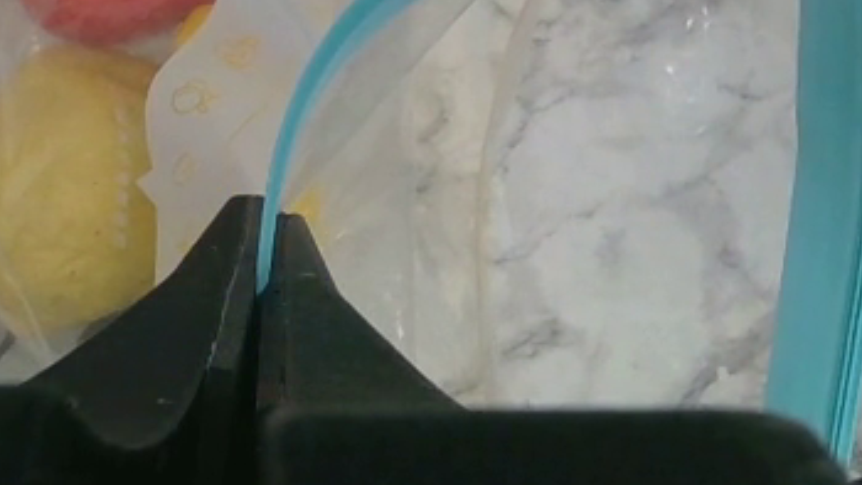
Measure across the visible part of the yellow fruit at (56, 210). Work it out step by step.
True size ≈ 7.9 cm
Endpoints: (56, 48), (56, 331)
Size in the image = 331 − 48 = 283 px
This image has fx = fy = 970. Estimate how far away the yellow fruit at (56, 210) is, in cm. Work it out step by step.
Depth = focal length × true size / size in the image = 970 × 7.9 / 283 = 27.1 cm
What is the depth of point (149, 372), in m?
0.08
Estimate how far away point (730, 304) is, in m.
0.41
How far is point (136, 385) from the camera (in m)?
0.08
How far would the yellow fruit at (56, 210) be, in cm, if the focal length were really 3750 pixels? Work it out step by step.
Depth = focal length × true size / size in the image = 3750 × 7.9 / 283 = 104.7 cm
